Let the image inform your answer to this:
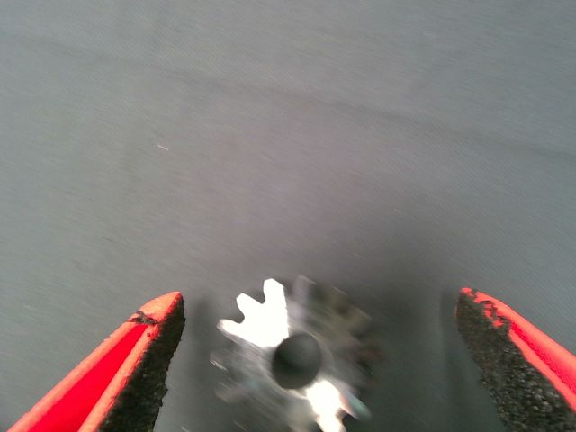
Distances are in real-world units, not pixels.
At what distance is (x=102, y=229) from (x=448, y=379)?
0.397ft

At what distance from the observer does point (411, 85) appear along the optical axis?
12.4 cm

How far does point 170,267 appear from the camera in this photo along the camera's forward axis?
0.111 m

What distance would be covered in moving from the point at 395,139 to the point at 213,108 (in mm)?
64

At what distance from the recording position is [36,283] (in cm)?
10.8

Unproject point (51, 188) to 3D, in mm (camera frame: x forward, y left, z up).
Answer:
(112, 79, 8)

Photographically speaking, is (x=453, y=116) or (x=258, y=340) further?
(x=453, y=116)

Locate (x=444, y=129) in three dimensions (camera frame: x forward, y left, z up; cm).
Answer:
(12.2, -5.4, 2.9)

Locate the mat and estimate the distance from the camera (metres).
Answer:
(288, 136), 0.119 metres

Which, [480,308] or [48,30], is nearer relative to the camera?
[480,308]

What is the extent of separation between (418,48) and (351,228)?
71 millimetres

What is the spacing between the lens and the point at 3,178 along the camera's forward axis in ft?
0.367

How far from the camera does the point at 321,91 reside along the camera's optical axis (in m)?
0.122

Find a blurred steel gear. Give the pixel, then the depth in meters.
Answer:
(297,356), 0.091 meters

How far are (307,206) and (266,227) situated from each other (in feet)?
0.050

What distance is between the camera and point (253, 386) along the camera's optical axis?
0.088m

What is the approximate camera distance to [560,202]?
118 mm

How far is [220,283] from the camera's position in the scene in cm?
11.1
